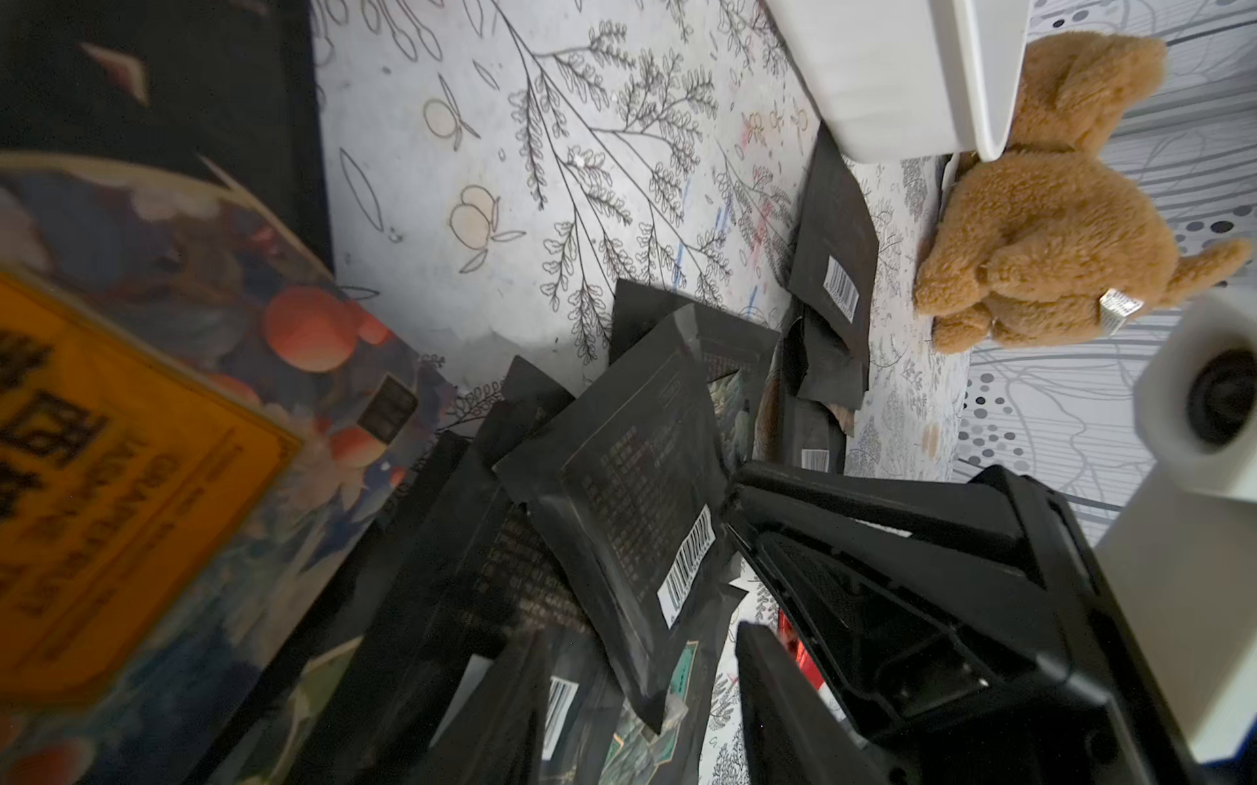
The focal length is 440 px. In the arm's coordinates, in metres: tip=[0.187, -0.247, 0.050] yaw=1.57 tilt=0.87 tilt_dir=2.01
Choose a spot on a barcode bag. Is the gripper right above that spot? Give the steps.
Barcode bag: at (617, 475)
Where the gripper would land: (567, 601)
Error right in the picture ≈ 0.014 m
Error up in the picture ≈ 0.028 m
Picture right, in the arm's axes = (cos(yaw), sin(yaw)) = (cos(1.57), sin(1.57)) = (0.001, 1.000)
Picture up, in the arm's axes = (-sin(yaw), cos(yaw)) = (-1.000, 0.001)
Move = error right × picture right + error up × picture up = 0.014 × (0.001, 1.000) + 0.028 × (-1.000, 0.001) = (-0.028, 0.014) m
Goal = tip + move = (0.187, -0.247) + (-0.028, 0.014) = (0.159, -0.233) m
Length of the move = √((-0.028)² + 0.014²) = 0.031 m
Lined up (within 0.02 m)? 0.031 ≥ 0.02, so no
